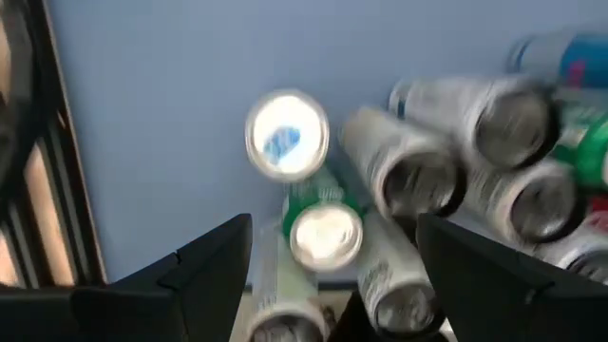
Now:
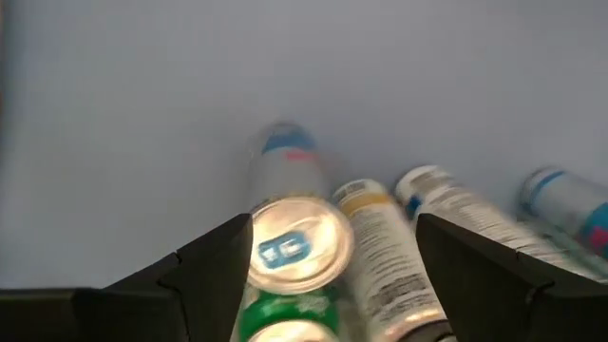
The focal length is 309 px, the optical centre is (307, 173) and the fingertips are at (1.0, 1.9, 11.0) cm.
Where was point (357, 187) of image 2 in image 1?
[356, 112]
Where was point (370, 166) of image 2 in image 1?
[362, 93]
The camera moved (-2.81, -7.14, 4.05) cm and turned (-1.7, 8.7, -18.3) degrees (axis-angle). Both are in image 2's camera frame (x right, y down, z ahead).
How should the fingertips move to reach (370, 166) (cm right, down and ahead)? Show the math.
Same point in image 1: (362, 93)
Lens distortion: small
Without the rotation = (362, 93) rotated by (1.7, -8.7, 18.3) degrees = (339, 99)
Parallax in y = 99 − 166 = -67 px
Pixels from centre = 99 − 173 = -74 px
Depth = (focal length × move down − pixels from centre × move ahead) ÷ parallax = (309 × (-7.14) − (-74) × 4.05) ÷ (-67) = (-2206.26 − (-299.7)) ÷ (-67) = -1906.56 ÷ (-67) = 28.5 cm
Right of the camera = (x − centre x) × depth ÷ focal length = (370 − 307) × 28.5 ÷ 309 = 5.8 cm
Down from the camera = (y − centre y) × depth ÷ focal length = (166 − 173) × 28.5 ÷ 309 = -0.6 cm
Offset = (right, down, depth) − fingertips = (5.8, -0.6, 28.5) − (1.0, 1.9, 11.0) = (4.8, -2.5, 17.5) cm
If I closed now, would that point be between the fingertips? no
